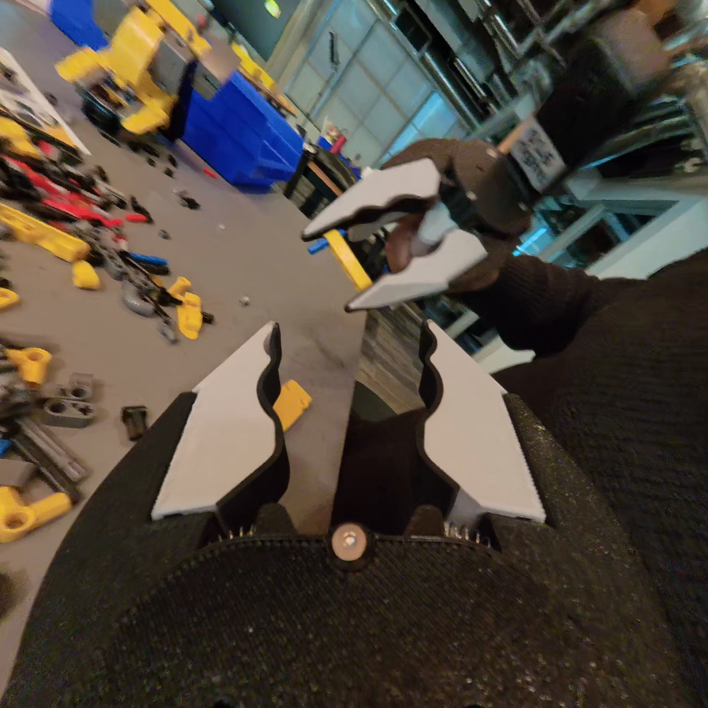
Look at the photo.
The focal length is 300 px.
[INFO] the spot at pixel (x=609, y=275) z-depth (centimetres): 252.6
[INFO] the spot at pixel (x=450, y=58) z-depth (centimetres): 440.2
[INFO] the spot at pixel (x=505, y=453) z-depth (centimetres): 7.3
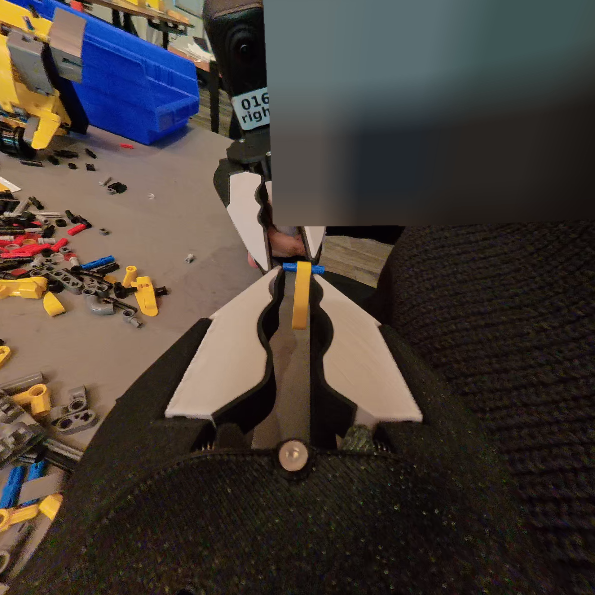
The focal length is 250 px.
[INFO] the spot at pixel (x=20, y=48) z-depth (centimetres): 22.8
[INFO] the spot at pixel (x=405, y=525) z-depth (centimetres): 4.3
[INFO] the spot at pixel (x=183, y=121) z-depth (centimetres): 48.2
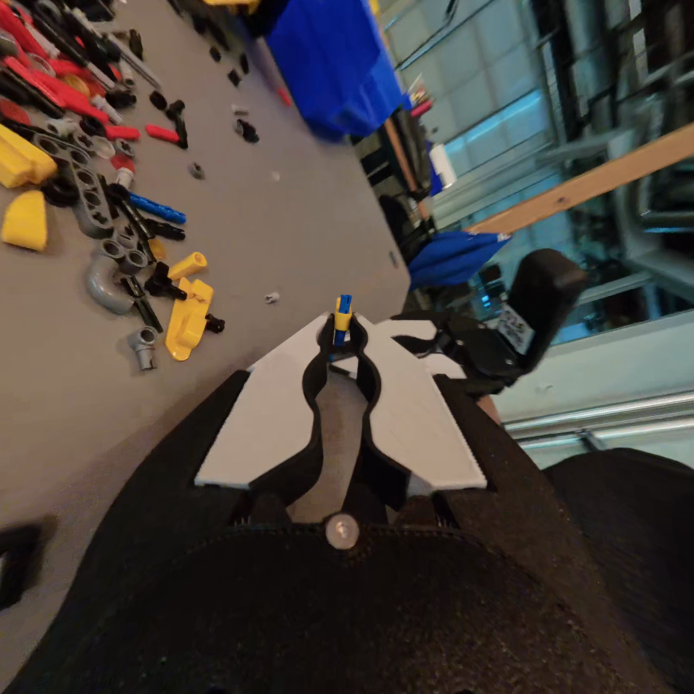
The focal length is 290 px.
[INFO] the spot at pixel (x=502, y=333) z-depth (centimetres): 26.3
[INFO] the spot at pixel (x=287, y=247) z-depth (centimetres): 22.4
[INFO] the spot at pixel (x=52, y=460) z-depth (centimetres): 8.2
